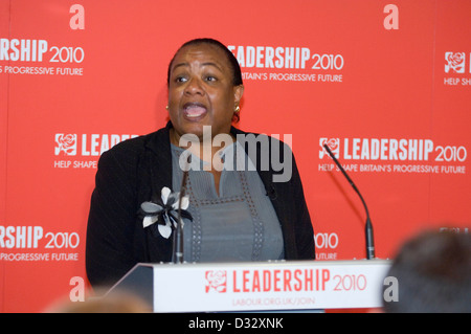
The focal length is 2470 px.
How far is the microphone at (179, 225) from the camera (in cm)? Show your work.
Edge pixels: (183, 172), (177, 263)
Actual span parallel to the image plane ~ 17.4 cm
Span in the image = sqrt((183 - 177)**2 + (263 - 172)**2) = 91 px
Distance from the camera = focal length * actual span / span in the image = 2470 * 17.4 / 91 = 472.3 cm
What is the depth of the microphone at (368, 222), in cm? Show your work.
Edge pixels: (327, 144), (371, 259)
Actual span parallel to the image plane ~ 23.7 cm
Span in the image = sqrt((371 - 327)**2 + (259 - 144)**2) = 123 px
Distance from the camera = focal length * actual span / span in the image = 2470 * 23.7 / 123 = 475.9 cm
